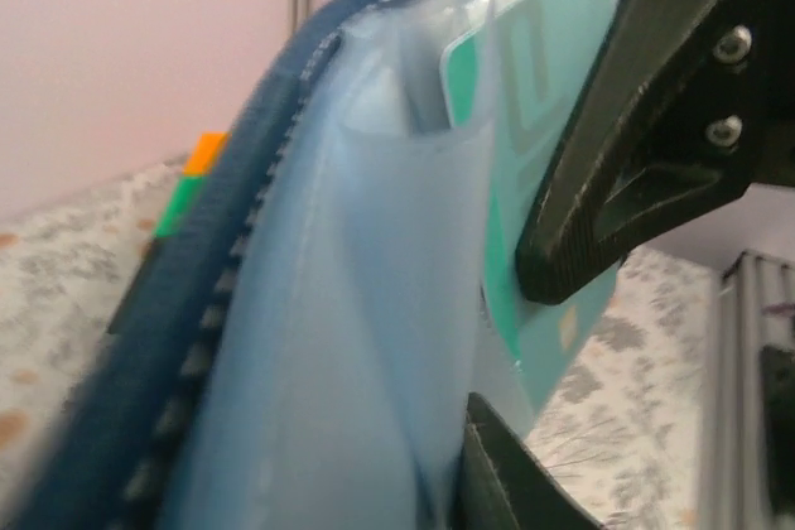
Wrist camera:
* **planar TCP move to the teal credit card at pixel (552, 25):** 2.5 centimeters right, 6.3 centimeters up
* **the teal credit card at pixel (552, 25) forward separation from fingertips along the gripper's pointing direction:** 2.3 centimeters
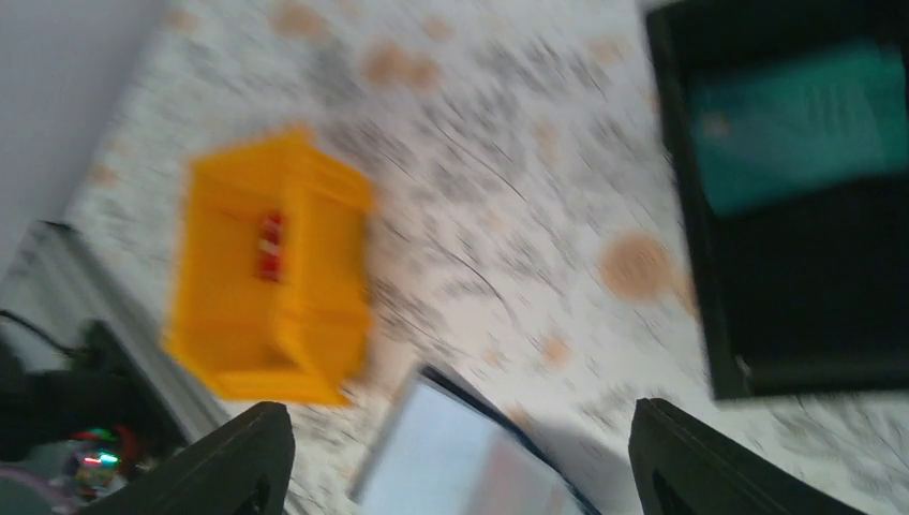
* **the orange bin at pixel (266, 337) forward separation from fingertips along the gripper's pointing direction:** 23.6 centimeters
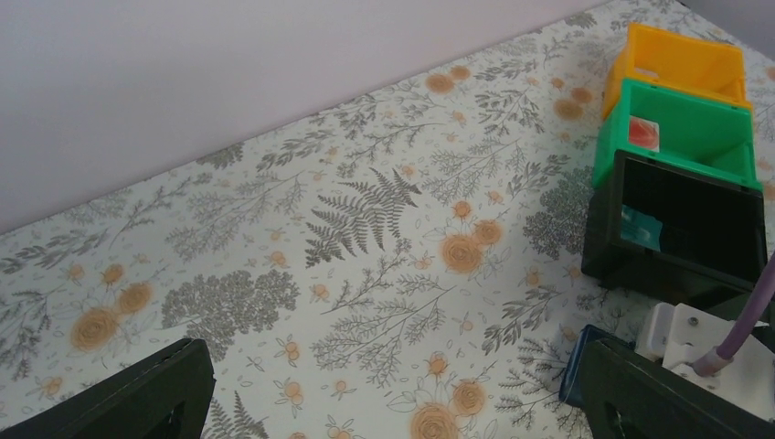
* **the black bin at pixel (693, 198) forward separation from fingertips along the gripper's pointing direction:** 31.2 centimeters
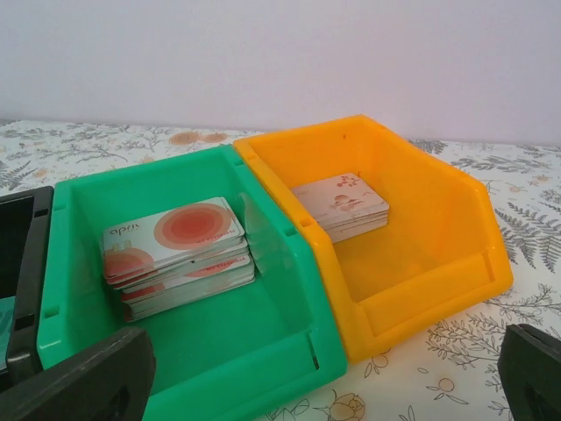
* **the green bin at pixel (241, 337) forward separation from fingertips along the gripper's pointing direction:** 10.9 centimeters
